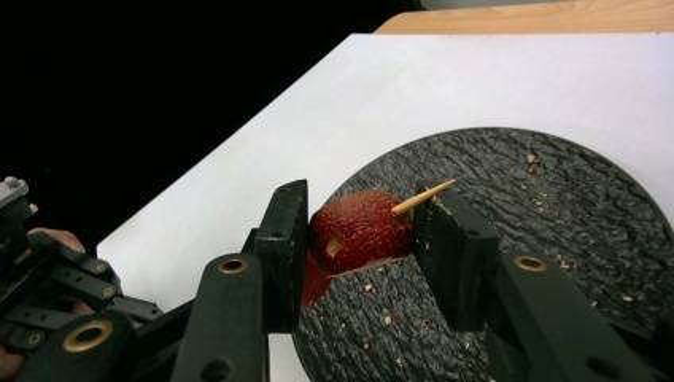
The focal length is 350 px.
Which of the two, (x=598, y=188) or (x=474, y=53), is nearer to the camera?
(x=598, y=188)

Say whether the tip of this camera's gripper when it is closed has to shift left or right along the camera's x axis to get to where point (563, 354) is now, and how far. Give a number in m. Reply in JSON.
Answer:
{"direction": "right", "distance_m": 0.022}

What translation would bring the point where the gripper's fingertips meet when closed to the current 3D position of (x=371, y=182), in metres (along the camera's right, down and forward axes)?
(0.019, -0.013, 0.164)

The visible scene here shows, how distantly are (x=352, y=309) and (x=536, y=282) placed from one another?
0.539 feet

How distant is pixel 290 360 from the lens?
0.226 metres

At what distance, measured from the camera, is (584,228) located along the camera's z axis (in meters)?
0.179

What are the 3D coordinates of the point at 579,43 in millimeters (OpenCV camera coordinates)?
(212, -128, 299)

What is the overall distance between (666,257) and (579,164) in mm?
66

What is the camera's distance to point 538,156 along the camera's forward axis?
218mm

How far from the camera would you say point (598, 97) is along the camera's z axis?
9.90 inches

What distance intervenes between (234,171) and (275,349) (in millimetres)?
267

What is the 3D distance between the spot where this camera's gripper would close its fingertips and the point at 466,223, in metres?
0.041

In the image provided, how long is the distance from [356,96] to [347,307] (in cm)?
28.4

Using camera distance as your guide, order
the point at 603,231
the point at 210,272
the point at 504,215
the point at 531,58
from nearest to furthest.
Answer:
the point at 210,272, the point at 603,231, the point at 504,215, the point at 531,58

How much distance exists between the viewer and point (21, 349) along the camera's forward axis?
19.3 centimetres

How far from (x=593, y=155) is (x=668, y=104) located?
0.263ft

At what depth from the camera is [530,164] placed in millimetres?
218

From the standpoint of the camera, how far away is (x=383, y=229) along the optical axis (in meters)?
0.091

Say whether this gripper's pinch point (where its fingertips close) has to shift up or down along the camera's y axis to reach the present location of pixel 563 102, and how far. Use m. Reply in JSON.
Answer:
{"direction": "up", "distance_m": 0.074}

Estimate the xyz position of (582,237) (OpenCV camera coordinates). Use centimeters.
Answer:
(12.6, 2.4, 17.6)

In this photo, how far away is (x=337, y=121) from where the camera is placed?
40.7 centimetres

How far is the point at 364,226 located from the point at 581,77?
0.280m

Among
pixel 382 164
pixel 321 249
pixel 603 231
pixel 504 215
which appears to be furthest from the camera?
pixel 382 164

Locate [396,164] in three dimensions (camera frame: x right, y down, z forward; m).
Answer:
(0.048, -0.021, 0.276)

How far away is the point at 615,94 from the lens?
0.245m

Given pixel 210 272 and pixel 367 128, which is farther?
pixel 367 128

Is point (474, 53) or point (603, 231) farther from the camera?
point (474, 53)
